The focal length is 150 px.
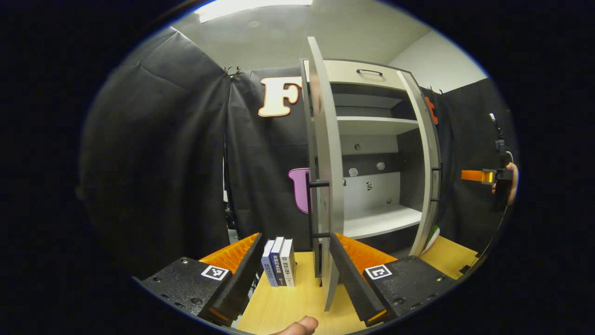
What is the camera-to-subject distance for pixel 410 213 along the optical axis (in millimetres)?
508

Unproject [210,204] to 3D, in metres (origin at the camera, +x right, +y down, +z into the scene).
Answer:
(-0.402, 0.179, 0.596)

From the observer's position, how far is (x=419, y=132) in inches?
17.95

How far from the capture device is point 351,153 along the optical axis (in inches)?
26.79

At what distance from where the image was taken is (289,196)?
748 mm

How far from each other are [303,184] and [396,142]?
57.1 centimetres

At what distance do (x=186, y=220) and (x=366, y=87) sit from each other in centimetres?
92.5

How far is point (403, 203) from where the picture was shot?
0.626 metres

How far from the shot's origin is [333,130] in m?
0.176

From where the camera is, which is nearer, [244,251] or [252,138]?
[244,251]

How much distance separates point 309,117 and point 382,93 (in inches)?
14.89

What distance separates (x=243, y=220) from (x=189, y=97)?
747 millimetres

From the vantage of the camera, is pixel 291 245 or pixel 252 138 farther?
pixel 252 138

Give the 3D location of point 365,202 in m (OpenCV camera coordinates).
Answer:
(0.353, 0.184, 0.683)

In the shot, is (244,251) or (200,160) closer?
(244,251)

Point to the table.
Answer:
[288, 307]

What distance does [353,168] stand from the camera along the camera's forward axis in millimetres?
678

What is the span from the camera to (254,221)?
2.448 ft
